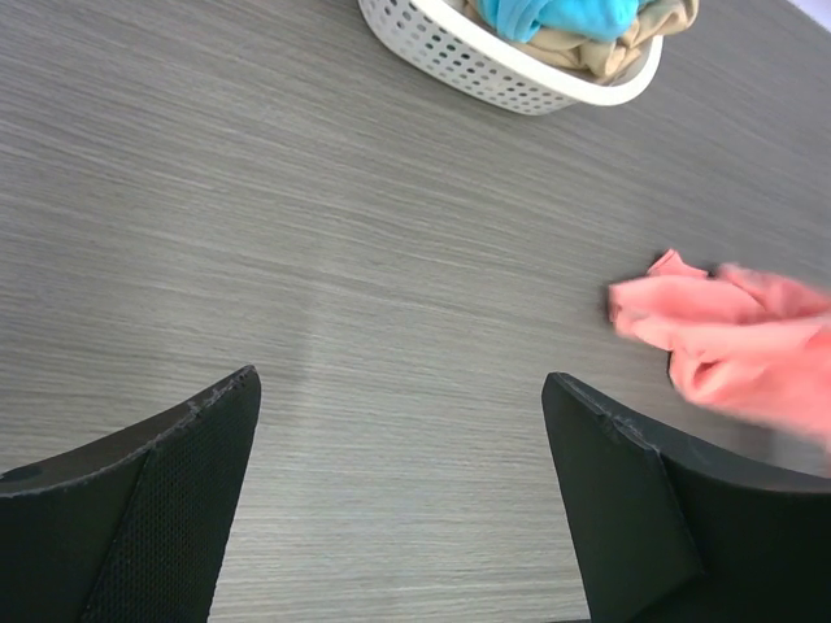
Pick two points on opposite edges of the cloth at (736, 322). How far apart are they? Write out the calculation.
Real span: about 14.4 cm
Edges: (707, 406), (754, 271)
Span in pixels = sqrt((754 - 707)^2 + (406 - 271)^2) = 143 px
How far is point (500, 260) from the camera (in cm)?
39.9
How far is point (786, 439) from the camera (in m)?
0.546
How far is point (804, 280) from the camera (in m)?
0.586
